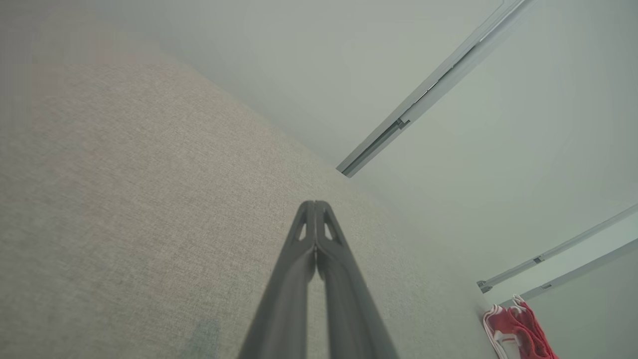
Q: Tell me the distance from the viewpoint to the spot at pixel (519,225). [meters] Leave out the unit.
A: 0.958
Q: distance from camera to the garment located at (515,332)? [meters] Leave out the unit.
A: 0.408
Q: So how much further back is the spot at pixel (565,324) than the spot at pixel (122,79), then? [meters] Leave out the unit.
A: 0.751
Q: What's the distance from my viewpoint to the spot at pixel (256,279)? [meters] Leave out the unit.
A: 0.195
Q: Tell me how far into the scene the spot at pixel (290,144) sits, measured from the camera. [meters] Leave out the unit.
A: 0.405
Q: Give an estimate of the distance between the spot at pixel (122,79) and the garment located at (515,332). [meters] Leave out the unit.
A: 0.675
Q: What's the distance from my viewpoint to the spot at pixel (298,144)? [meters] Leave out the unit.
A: 0.430
